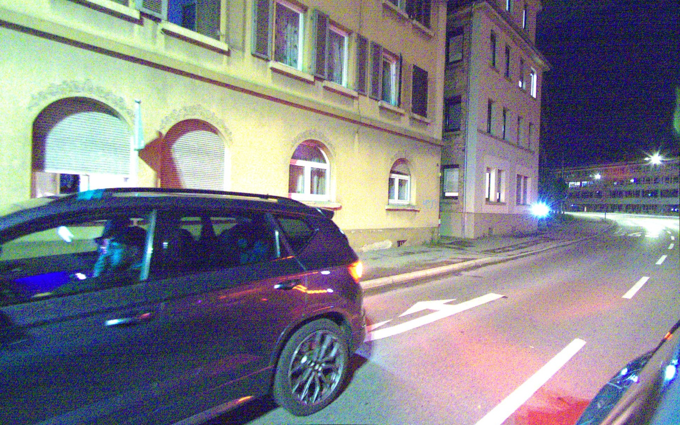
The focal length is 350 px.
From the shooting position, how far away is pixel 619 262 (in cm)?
993

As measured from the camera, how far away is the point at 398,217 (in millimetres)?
11797

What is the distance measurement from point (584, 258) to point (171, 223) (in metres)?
12.3

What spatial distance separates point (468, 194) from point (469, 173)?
95 cm

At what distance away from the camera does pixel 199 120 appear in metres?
7.27

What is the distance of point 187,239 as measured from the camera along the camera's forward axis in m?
2.11

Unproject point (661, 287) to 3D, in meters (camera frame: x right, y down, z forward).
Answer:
(6.23, 1.46, 6.73)

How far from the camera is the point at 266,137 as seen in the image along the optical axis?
26.7 feet

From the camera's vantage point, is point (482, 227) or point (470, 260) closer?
point (470, 260)

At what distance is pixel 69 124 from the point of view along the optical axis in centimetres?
575

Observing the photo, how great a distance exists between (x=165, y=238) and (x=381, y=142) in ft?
31.6

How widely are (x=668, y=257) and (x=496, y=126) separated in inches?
333

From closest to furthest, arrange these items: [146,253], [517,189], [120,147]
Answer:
[146,253] < [120,147] < [517,189]

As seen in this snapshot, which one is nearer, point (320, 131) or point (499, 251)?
point (320, 131)

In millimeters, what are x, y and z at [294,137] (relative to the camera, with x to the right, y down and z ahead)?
(-1011, -1681, 8681)

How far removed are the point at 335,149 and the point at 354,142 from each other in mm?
842

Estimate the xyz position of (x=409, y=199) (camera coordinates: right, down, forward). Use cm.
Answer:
(268, -32, 1267)

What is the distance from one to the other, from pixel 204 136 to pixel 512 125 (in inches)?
653

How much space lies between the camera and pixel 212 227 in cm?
226

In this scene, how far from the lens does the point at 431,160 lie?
13.1 meters

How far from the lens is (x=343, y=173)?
9924 mm

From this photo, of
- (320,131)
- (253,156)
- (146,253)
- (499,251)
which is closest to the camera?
(146,253)

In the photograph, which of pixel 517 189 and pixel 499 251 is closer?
pixel 499 251
